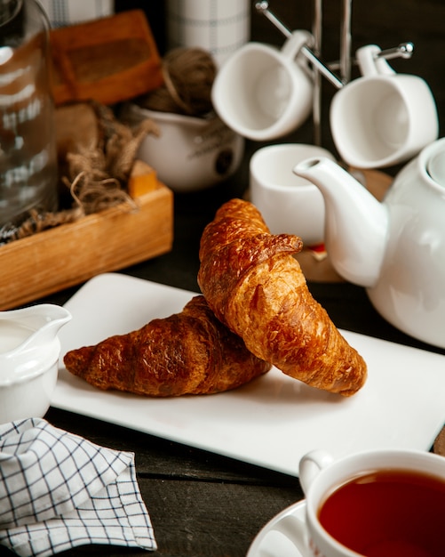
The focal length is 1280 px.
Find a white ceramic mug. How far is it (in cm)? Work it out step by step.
Pixel: (382, 115)
Opposite edges: (375, 167), (379, 48)
Apparent size = √((379 - 375)² + (167 - 48)²) = 119 px
Real size ≈ 9.1 cm
Depth = focal length · real size / apparent size = 1280 · 9.1 / 119 = 97.9 cm
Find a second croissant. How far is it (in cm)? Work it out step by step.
Pixel: (273, 301)
Opposite edges: (212, 221), (345, 395)
Apparent size = √((345 - 212)² + (395 - 221)²) = 219 px
Real size ≈ 14.2 cm
Depth = focal length · real size / apparent size = 1280 · 14.2 / 219 = 83.0 cm
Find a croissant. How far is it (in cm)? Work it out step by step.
Pixel: (170, 358)
Opposite edges: (66, 365), (270, 365)
Apparent size = 270 - 66 = 204 px
Real size ≈ 13.5 cm
Depth = focal length · real size / apparent size = 1280 · 13.5 / 204 = 84.7 cm
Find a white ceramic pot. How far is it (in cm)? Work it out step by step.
Pixel: (187, 149)
Opposite edges: (123, 118), (237, 166)
Apparent size = √((237 - 123)² + (166 - 118)²) = 124 px
Real size ≈ 10.5 cm
Depth = focal length · real size / apparent size = 1280 · 10.5 / 124 = 108.4 cm
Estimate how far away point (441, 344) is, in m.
0.898
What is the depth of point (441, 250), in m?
0.870
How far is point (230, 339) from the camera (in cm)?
85.5
